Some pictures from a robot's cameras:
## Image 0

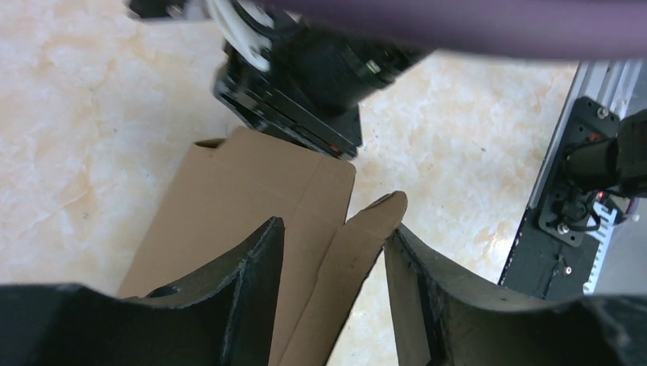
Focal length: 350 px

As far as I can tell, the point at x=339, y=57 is 181 millimeters from the camera.
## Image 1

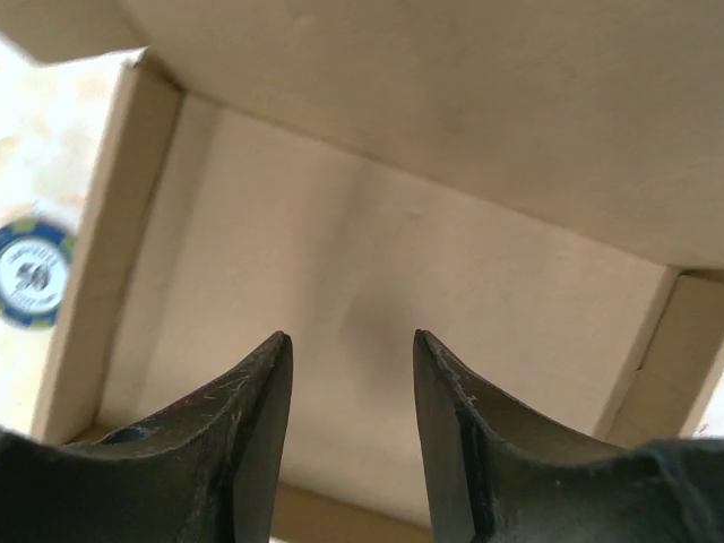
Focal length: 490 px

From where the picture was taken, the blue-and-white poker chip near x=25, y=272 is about 179 millimeters away.
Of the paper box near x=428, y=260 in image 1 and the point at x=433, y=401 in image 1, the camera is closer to the point at x=433, y=401 in image 1.
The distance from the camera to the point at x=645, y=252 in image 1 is 172 millimeters.
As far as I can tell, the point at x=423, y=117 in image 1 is 122 millimeters from the camera.
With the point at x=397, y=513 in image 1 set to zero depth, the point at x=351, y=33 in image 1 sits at -99 millimeters.
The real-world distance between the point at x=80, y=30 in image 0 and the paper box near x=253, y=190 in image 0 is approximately 294 millimeters.
